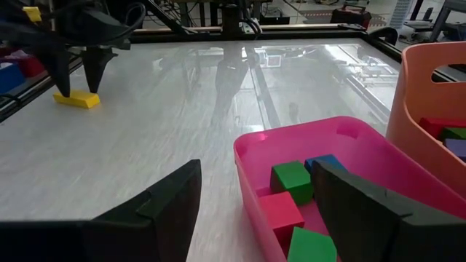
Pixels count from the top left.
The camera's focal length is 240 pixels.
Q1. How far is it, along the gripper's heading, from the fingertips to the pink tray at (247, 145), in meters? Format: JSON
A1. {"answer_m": 0.093}

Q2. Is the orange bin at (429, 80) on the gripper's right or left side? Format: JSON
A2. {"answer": "right"}

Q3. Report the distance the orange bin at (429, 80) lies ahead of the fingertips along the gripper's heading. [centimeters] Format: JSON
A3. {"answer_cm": 15.1}

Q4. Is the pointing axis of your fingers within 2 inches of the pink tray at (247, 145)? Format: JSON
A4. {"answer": true}

